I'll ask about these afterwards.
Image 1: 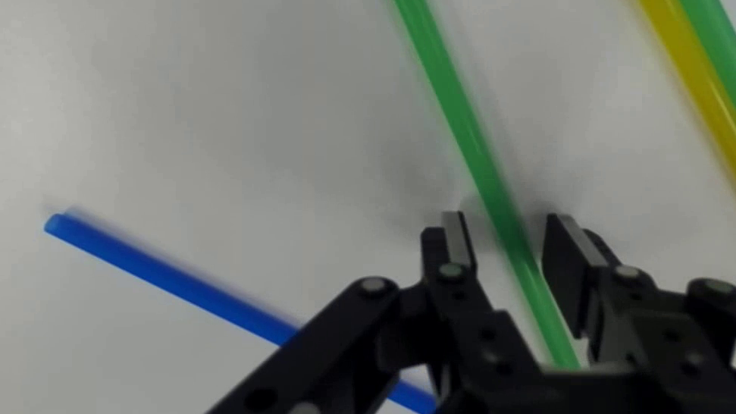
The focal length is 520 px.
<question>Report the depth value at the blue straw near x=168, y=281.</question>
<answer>Roughly 20.4 centimeters.</answer>
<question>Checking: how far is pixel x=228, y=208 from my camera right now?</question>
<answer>Roughly 18.5 centimeters.</answer>
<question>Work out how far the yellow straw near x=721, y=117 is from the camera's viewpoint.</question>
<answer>Roughly 14.0 centimeters.</answer>
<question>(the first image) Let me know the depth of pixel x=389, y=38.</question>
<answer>Roughly 14.7 centimeters.</answer>
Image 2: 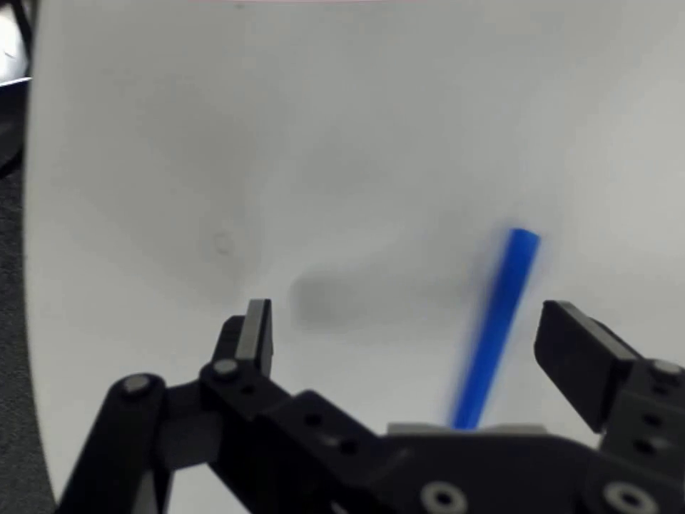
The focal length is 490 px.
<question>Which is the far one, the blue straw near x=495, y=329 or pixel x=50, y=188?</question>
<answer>The blue straw near x=495, y=329.</answer>
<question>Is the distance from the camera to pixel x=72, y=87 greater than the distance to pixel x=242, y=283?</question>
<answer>No.</answer>
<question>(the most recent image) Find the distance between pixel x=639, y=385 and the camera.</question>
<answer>Roughly 11.3 centimeters.</answer>
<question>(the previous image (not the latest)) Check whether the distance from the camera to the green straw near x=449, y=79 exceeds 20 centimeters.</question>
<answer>No.</answer>
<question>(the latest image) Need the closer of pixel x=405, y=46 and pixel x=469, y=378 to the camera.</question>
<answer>Pixel x=405, y=46.</answer>
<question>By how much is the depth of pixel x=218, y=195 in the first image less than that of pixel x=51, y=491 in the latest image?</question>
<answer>109.4 centimeters.</answer>
